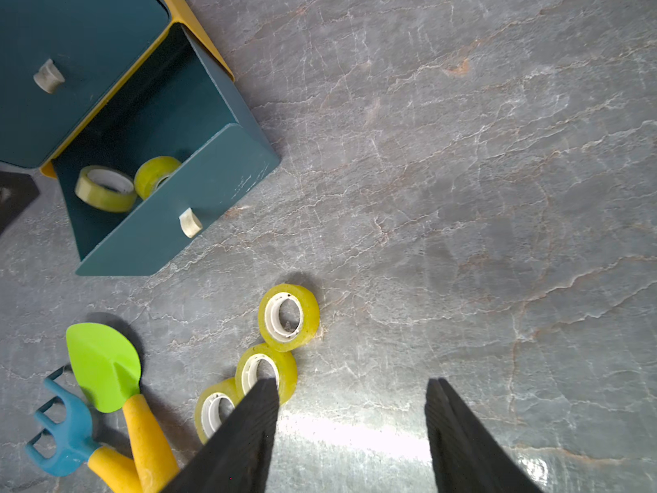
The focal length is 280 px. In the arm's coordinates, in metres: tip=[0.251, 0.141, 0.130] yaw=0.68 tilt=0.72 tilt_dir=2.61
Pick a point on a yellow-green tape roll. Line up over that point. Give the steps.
Yellow-green tape roll: pixel (282, 339)
Going straight down, the gripper lands at: (397, 345)
Offset right in the picture ~ -0.088 m
Offset up in the picture ~ 0.002 m
Picture right, in the arm's axes = (cos(yaw), sin(yaw)) = (cos(0.68), sin(0.68)) = (0.778, 0.629)
Picture up, in the arm's axes = (-sin(yaw), cos(yaw)) = (-0.629, 0.778)
Move = offset right * picture right + offset up * picture up = -0.088 * (0.778, 0.629) + 0.002 * (-0.629, 0.778) = (-0.070, -0.054) m
Goal = tip + move = (0.251, 0.141) + (-0.070, -0.054) = (0.181, 0.087) m
Length of the move = sqrt((-0.070)**2 + (-0.054)**2) = 0.088 m
Already lined up (within 0.02 m)? 0.088 >= 0.02, so no
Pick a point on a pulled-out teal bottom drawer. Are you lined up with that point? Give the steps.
Pulled-out teal bottom drawer: pixel (178, 111)
Going straight down, the gripper lands at: (397, 345)
Offset right in the picture ~ -0.239 m
Offset up in the picture ~ 0.225 m
Picture right, in the arm's axes = (cos(yaw), sin(yaw)) = (cos(0.68), sin(0.68)) = (0.778, 0.629)
Picture up, in the arm's axes = (-sin(yaw), cos(yaw)) = (-0.629, 0.778)
Move = offset right * picture right + offset up * picture up = -0.239 * (0.778, 0.629) + 0.225 * (-0.629, 0.778) = (-0.327, 0.025) m
Goal = tip + move = (0.251, 0.141) + (-0.327, 0.025) = (-0.076, 0.166) m
Length of the move = sqrt((-0.327)**2 + 0.025**2) = 0.328 m
Lined up (within 0.02 m)? 0.328 >= 0.02, so no
